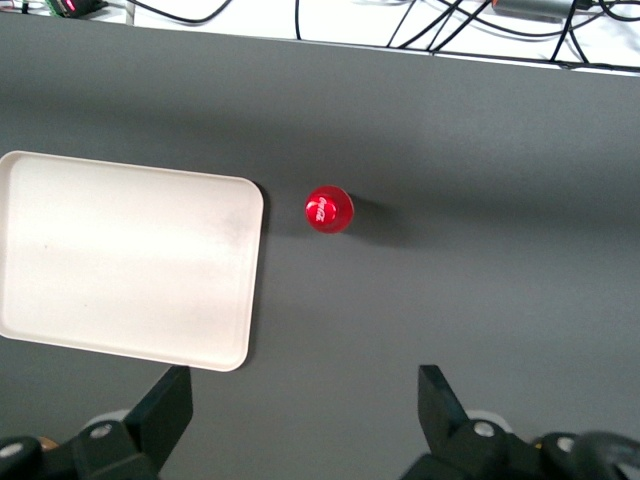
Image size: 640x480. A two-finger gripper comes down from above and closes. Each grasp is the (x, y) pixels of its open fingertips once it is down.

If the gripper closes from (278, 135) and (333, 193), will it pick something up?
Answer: No

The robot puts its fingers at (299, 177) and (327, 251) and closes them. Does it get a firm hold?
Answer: Yes

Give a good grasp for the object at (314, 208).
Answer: [[321, 170], [328, 252]]

